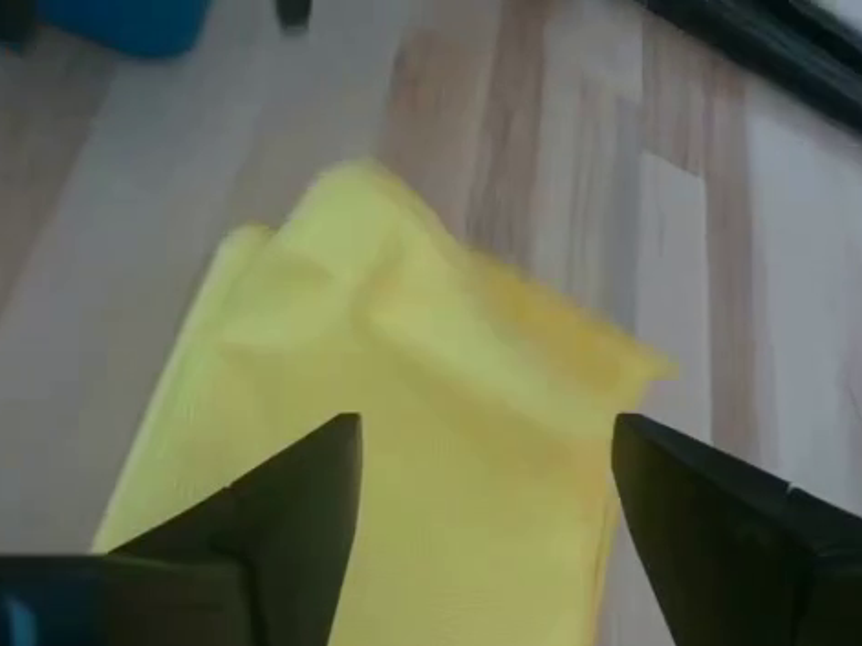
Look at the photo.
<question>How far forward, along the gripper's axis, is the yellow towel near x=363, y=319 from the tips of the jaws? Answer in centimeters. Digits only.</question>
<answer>9.5</answer>
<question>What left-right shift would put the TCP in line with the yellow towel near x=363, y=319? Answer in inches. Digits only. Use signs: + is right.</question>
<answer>-1.3</answer>
